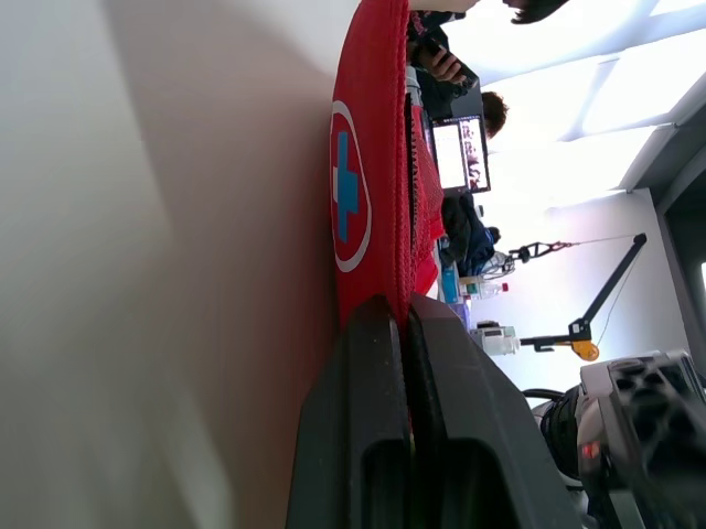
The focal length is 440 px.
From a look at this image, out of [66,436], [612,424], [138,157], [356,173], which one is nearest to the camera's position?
[66,436]

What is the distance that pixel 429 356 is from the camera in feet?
0.222

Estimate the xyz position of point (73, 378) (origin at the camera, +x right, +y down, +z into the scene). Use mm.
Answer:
(-43, 17, 66)

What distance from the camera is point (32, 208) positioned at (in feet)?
0.212

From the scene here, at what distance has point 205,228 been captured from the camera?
0.331 feet

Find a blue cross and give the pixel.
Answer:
[346,186]

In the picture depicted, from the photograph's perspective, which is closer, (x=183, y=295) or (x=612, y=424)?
(x=183, y=295)

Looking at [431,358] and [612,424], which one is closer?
[431,358]

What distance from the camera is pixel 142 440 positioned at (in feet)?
0.248

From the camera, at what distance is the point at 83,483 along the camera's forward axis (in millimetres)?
66

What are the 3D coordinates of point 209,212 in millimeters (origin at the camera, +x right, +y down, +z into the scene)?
(-34, -13, 103)

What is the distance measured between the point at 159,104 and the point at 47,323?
53mm

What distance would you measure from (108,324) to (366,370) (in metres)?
0.045

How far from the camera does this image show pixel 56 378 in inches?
2.53

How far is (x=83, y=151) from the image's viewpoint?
74 millimetres

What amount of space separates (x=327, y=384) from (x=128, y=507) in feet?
0.131

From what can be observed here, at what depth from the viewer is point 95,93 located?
0.256 feet
